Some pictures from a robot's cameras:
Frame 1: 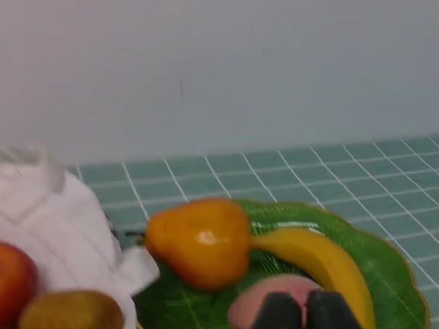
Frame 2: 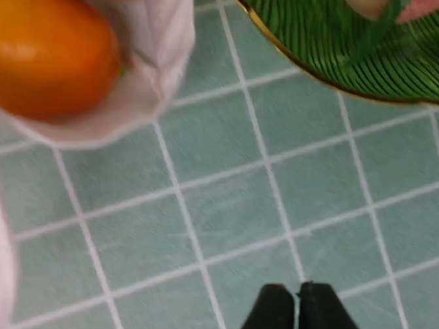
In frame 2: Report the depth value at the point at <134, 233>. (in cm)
29.4cm
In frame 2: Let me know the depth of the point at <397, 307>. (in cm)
31.1cm
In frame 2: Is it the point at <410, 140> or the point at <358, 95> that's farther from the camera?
the point at <410, 140>
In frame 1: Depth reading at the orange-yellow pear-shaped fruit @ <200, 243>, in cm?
51.3cm
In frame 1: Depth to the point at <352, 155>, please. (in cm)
81.3cm
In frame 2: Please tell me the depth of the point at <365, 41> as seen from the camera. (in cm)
29.8cm
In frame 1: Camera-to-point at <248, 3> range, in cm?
68.9cm
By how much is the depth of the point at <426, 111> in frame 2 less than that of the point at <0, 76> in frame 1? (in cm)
33.6cm
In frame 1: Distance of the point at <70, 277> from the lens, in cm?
50.4cm
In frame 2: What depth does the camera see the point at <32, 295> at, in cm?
28.9cm
